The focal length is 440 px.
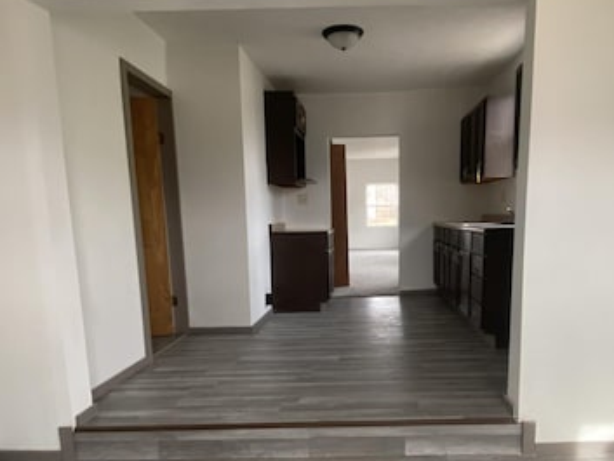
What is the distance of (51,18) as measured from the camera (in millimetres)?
2806

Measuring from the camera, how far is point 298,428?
7.50 feet

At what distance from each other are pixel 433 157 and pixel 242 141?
261 centimetres

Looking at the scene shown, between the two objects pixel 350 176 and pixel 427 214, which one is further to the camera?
pixel 350 176

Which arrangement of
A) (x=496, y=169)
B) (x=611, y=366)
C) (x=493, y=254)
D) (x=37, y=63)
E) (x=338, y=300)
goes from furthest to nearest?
(x=338, y=300) → (x=496, y=169) → (x=493, y=254) → (x=37, y=63) → (x=611, y=366)

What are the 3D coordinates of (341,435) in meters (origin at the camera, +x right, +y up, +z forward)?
(0.19, -1.09, 2.23)

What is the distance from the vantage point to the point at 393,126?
5.67m

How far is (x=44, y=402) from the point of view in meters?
2.44

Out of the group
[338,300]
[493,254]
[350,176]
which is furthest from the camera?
[350,176]

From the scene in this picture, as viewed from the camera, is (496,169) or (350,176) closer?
(496,169)

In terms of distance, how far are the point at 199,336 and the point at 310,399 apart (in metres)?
1.87

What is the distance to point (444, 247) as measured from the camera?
16.4 ft

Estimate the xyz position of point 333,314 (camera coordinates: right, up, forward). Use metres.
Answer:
(0.32, -0.94, 4.80)

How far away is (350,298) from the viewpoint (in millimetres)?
5552

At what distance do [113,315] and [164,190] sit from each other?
136 cm

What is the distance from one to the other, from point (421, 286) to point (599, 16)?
4007 mm

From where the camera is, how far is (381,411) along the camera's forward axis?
2374mm

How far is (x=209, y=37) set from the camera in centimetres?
401

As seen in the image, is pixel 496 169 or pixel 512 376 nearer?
pixel 512 376

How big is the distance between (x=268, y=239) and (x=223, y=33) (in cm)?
199

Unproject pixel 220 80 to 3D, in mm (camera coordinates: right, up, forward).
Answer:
(-708, 1261, 4179)

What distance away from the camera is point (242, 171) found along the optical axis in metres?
4.17

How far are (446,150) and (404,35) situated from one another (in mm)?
2159
